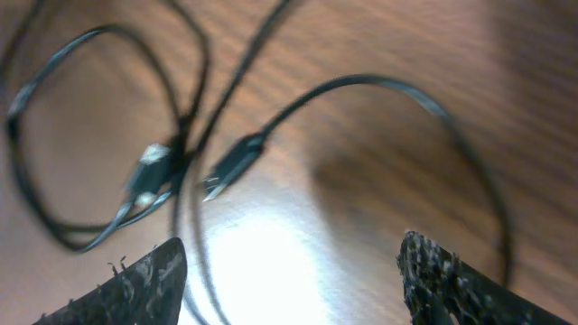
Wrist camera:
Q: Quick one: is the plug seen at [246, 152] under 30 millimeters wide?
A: Yes
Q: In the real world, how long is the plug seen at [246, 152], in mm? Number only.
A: 48
